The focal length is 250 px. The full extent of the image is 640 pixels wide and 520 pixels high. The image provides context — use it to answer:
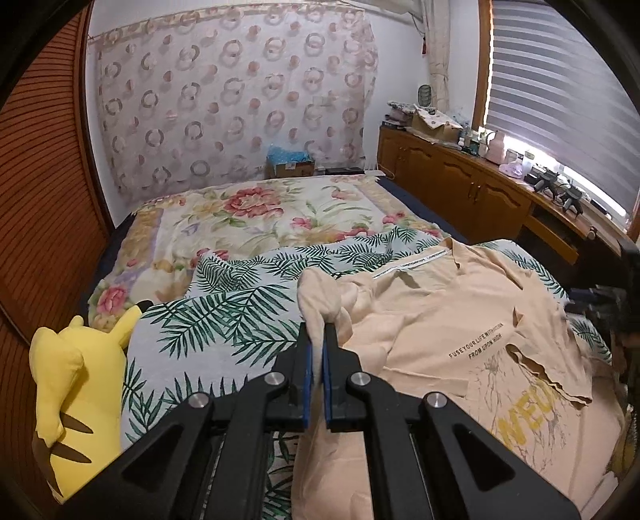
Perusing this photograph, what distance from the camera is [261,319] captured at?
25.2 centimetres

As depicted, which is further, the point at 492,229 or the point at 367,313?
the point at 492,229

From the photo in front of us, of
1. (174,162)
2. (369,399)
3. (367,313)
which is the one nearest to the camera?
(369,399)

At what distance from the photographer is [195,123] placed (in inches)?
56.32

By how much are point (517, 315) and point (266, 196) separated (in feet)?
3.597

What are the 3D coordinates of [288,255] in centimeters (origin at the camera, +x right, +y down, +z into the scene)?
(-8.7, -2.9, 72.4)

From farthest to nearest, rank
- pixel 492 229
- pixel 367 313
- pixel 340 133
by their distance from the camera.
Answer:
pixel 340 133, pixel 492 229, pixel 367 313

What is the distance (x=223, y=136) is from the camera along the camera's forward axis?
5.173 feet

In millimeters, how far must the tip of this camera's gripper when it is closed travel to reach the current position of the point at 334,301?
18

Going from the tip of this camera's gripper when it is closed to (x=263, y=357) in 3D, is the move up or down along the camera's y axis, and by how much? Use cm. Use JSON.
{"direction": "down", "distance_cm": 5.2}

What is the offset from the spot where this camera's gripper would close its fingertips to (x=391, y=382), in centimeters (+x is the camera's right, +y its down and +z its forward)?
(6.6, 6.9, 6.4)

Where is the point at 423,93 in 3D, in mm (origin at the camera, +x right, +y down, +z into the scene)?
(986, -1611, 1733)

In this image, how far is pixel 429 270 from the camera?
317 mm

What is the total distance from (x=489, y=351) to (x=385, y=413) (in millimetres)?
231

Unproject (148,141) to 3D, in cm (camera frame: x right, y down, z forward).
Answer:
(-126.9, -92.5, 135.2)

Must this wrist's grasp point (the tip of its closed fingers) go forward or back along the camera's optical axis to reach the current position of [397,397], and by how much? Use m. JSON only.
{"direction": "back", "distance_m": 0.063}

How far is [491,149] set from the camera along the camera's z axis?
122.0cm

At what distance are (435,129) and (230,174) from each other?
1589 millimetres

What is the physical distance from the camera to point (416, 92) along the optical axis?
1792 millimetres

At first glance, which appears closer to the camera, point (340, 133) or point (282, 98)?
point (282, 98)

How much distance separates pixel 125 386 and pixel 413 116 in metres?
2.099

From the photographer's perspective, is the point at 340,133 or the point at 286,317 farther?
the point at 340,133

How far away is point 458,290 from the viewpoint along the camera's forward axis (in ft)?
0.934

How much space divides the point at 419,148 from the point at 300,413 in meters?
1.957

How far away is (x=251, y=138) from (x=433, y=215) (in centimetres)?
142.6

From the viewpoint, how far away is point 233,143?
1.639m

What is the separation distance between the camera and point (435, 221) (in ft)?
3.391
